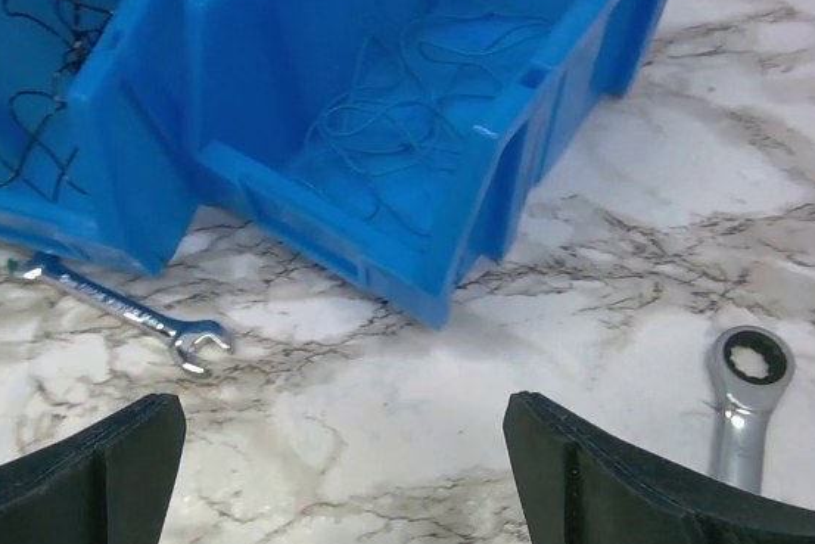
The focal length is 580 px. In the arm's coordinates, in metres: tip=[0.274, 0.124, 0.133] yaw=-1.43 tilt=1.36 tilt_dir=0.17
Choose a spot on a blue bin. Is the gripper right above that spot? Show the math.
Blue bin: at (36, 90)
Going straight down, the gripper lands at: (387, 503)
Error right in the picture ≈ -0.210 m
Error up in the picture ≈ 0.248 m
Picture right, in the arm's axes = (cos(yaw), sin(yaw)) = (cos(-1.43), sin(-1.43)) = (0.140, -0.990)
Picture up, in the arm's axes = (-sin(yaw), cos(yaw)) = (0.990, 0.140)
Move = error right · picture right + error up · picture up = -0.210 · (0.140, -0.990) + 0.248 · (0.990, 0.140) = (0.216, 0.243) m
Goal = tip + move = (0.274, 0.124) + (0.216, 0.243) = (0.490, 0.367) m
Distance to move = √(0.216² + 0.243²) = 0.325 m
Lined up (within 0.02 m)? 0.325 ≥ 0.02, so no
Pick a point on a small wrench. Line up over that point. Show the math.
Small wrench: at (183, 336)
Going straight down, the gripper lands at: (387, 503)
Error right in the picture ≈ -0.103 m
Error up in the picture ≈ 0.085 m
Picture right, in the arm's axes = (cos(yaw), sin(yaw)) = (cos(-1.43), sin(-1.43)) = (0.140, -0.990)
Picture up, in the arm's axes = (-sin(yaw), cos(yaw)) = (0.990, 0.140)
Move = error right · picture right + error up · picture up = -0.103 · (0.140, -0.990) + 0.085 · (0.990, 0.140) = (0.070, 0.114) m
Goal = tip + move = (0.274, 0.124) + (0.070, 0.114) = (0.344, 0.238) m
Distance to move = √(0.070² + 0.114²) = 0.134 m
Lined up already (within 0.02 m)? 0.134 ≥ 0.02, so no
